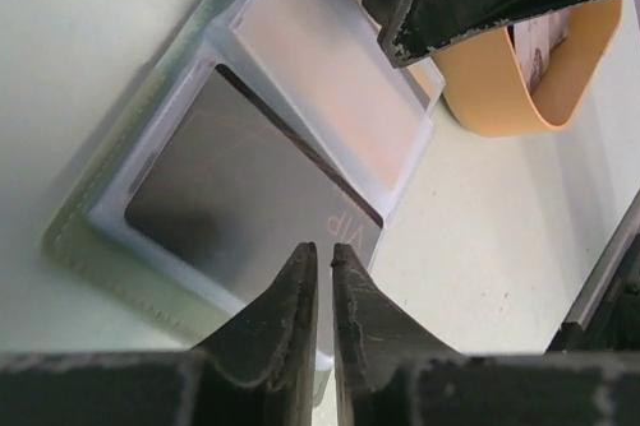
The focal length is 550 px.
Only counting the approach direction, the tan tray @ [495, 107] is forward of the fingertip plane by 4.0 inches.
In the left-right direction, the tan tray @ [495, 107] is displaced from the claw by 3.0 inches to the right.
